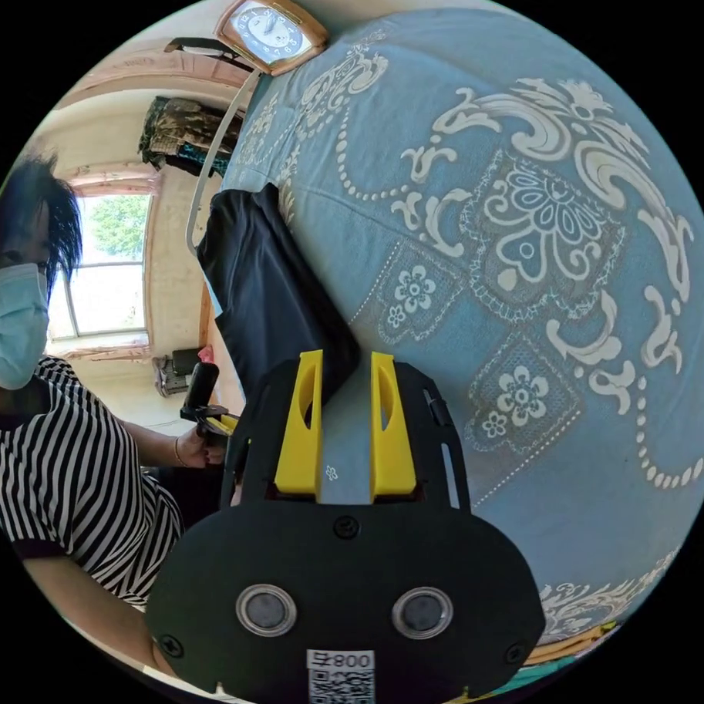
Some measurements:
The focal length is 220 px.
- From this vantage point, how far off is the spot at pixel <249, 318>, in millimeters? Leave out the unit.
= 281
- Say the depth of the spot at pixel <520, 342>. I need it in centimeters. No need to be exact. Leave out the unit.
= 9
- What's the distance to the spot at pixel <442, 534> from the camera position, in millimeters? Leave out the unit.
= 39
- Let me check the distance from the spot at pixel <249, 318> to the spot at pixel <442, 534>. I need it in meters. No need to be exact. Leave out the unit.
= 0.31
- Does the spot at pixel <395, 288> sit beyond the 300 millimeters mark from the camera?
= No
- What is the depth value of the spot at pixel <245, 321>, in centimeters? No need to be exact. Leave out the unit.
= 29
